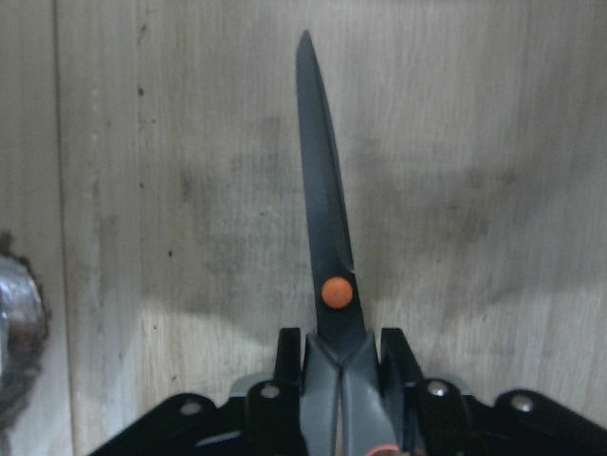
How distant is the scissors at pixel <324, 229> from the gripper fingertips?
The gap between the jaw tips and the scissors at pixel <324, 229> is about 0.061 metres.
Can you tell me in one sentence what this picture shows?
A black gripper is around a pair of dark-bladed scissors with grey handles and an orange pivot, above a pale wooden surface, with part of a shiny, brown-edged object at the left.
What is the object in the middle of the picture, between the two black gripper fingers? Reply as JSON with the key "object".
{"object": "scissors"}
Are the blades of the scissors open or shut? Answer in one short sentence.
The blades are shut.
